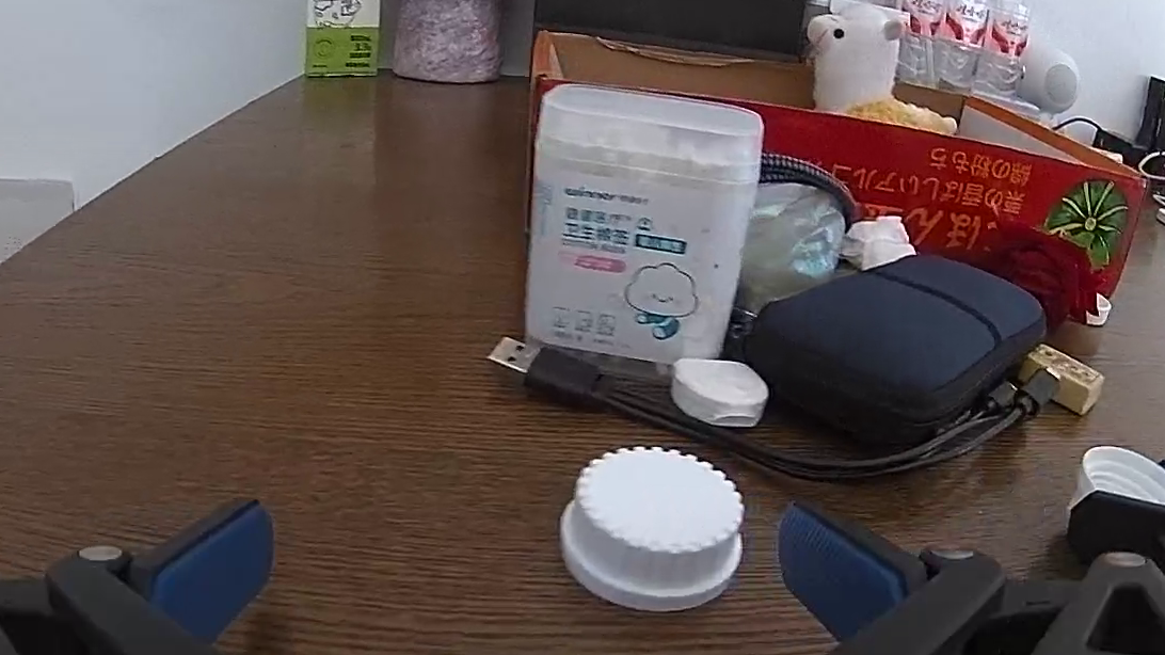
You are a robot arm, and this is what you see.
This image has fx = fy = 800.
> To slide the dark pouch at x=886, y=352 away from the centre of the photo, which side of it should you push on, right or left?
A: left
B: right
A: left
> Would the dark pouch be left of centre in a horizontally flipped copy of this image?
A: no
B: yes
B: yes
> Which of the ridged white cap at x=649, y=521 or the dark pouch would a wiper moving upward from the image's bottom border reach sooner?
A: the ridged white cap
B: the dark pouch
A: the ridged white cap
> Right or left: which direction should I push the red cardboard box at x=987, y=174 to close its gap with the photo's centre line?
A: right
B: left
B: left
